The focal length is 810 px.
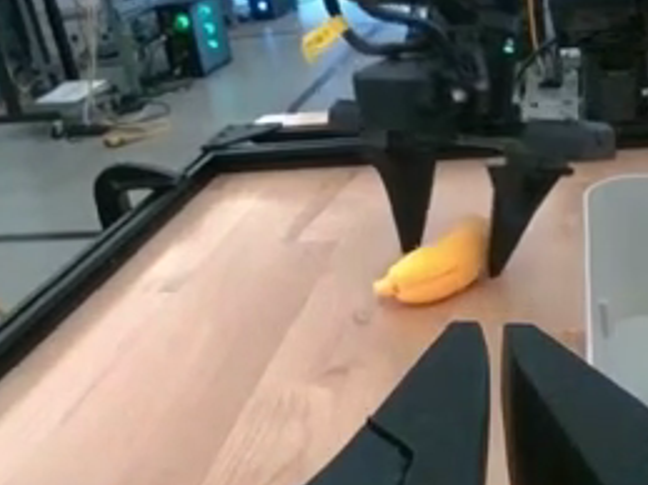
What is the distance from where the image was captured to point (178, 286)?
55.2 cm

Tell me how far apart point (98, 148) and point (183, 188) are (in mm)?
3021

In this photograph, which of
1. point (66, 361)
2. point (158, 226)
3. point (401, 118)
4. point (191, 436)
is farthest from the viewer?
point (158, 226)

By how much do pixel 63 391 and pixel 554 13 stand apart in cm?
44.2

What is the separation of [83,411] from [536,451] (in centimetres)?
39.1

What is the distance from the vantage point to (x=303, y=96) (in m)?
3.730

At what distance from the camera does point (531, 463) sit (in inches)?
3.42

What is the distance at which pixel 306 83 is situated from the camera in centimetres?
393.6

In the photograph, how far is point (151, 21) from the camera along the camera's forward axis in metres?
4.214

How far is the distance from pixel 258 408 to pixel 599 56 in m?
0.408

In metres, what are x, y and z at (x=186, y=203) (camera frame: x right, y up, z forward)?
(-0.110, 0.033, 0.685)

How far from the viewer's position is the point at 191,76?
172.81 inches

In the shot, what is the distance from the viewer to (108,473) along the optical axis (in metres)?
0.389

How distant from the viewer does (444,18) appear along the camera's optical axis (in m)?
0.420

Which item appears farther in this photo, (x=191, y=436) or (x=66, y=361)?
(x=66, y=361)

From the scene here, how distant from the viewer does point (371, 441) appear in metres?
0.072

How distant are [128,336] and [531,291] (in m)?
0.241

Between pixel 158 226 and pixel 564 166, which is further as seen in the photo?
pixel 158 226

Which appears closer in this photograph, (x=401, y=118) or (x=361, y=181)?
(x=401, y=118)

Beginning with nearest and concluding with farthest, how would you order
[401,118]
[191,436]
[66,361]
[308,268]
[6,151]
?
[191,436] < [401,118] < [66,361] < [308,268] < [6,151]

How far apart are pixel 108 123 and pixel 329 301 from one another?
3.509 meters

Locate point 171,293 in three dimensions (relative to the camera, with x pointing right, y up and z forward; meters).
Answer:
(-0.097, -0.033, 0.543)

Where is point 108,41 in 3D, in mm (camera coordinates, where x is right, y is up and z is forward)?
(-1028, 982, 4060)
